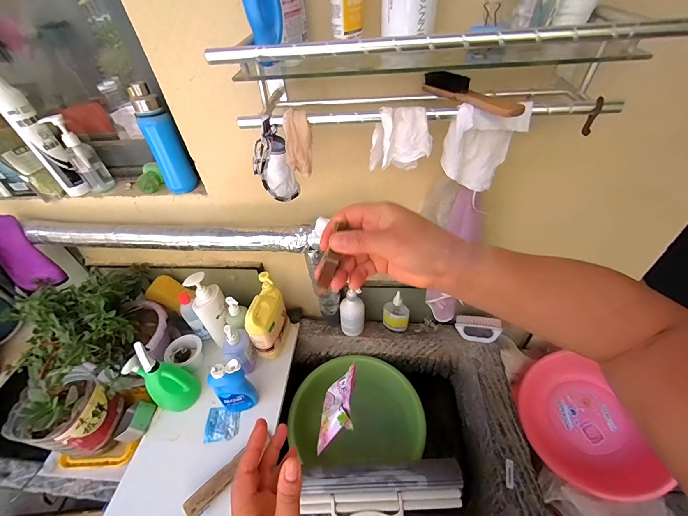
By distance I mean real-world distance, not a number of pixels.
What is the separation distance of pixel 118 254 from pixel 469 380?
1.170m

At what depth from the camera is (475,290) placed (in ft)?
0.919

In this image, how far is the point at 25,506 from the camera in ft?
3.684

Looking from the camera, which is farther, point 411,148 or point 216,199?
point 216,199

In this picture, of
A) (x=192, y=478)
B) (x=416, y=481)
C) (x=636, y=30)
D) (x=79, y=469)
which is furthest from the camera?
(x=79, y=469)

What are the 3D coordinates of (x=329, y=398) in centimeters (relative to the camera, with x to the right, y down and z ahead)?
(-1.7, 16.3, 35.5)

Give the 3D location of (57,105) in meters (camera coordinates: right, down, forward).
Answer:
(-0.843, -0.449, 0.899)

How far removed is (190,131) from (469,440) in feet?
3.516

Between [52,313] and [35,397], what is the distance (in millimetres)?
200

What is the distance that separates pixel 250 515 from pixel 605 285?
38.6 cm

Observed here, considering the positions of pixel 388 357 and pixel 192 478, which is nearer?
pixel 192 478

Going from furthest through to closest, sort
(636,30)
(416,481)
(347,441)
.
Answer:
1. (347,441)
2. (416,481)
3. (636,30)

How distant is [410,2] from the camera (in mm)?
426

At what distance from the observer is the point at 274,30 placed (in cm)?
43.8

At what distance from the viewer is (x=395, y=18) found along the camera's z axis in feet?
1.447

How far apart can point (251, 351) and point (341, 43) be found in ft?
2.600

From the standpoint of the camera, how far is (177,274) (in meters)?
0.974

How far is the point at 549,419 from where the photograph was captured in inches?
40.47

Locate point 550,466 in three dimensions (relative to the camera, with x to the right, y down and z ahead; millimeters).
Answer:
(600, 607, 889)

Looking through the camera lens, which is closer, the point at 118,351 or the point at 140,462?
the point at 140,462

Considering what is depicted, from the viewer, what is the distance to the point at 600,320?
284 mm

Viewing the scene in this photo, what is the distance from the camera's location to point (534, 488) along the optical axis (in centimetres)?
69.0

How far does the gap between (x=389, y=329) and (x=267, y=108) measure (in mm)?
745
